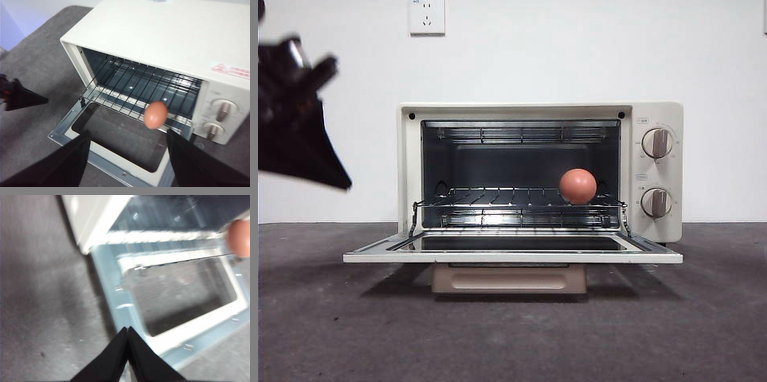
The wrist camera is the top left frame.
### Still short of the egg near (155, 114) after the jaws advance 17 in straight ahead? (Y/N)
N

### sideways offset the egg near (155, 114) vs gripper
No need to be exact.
2 in right

